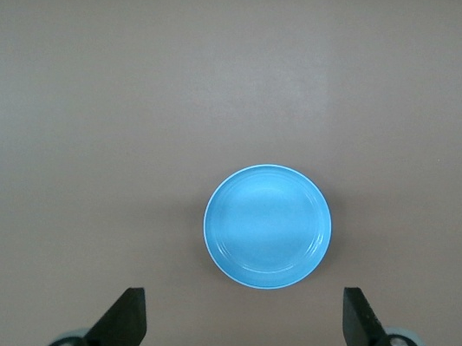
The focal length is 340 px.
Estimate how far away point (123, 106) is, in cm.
52.3
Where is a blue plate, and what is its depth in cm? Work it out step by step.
Position in the image: (268, 216)
Edge pixels: (204, 226), (330, 226)
Span in the image = 330 - 204 = 126 px
Actual span ~ 19.5 cm
Depth = focal length * actual span / span in the image = 340 * 19.5 / 126 = 52.6 cm
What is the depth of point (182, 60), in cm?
51.6
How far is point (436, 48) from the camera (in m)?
0.52
